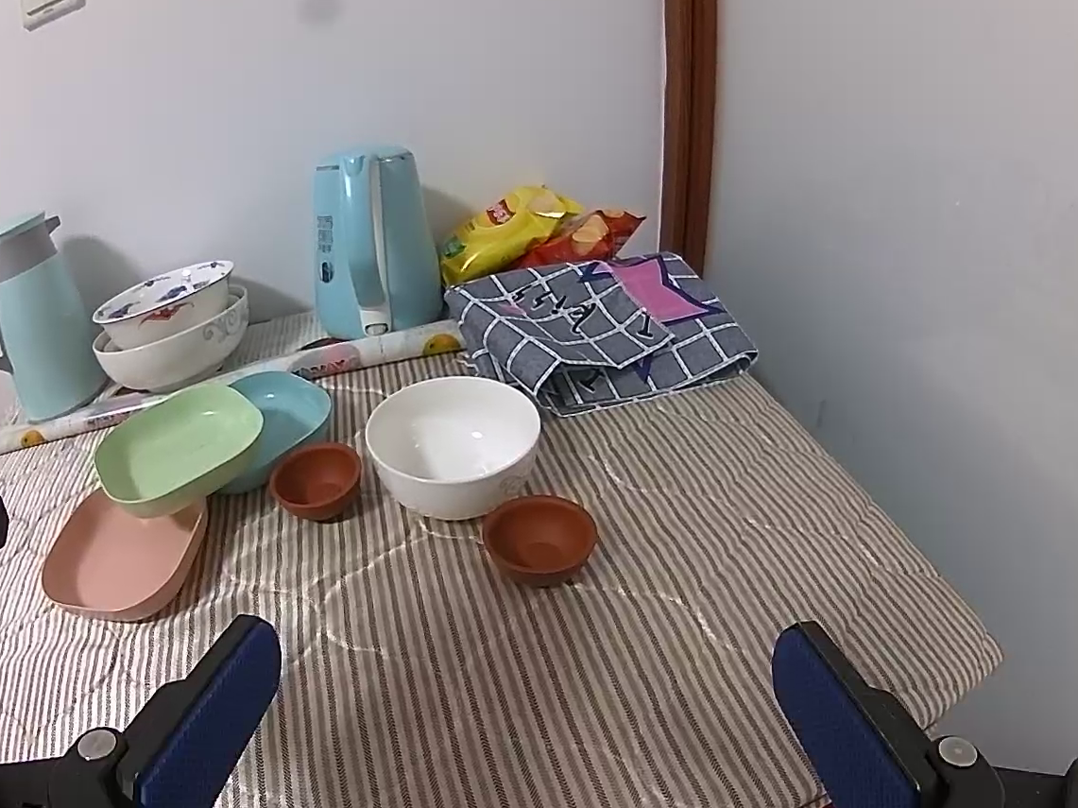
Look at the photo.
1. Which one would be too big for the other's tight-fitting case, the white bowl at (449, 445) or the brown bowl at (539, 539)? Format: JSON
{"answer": "the white bowl"}
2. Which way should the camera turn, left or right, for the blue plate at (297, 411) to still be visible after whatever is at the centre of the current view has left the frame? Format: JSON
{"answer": "left"}
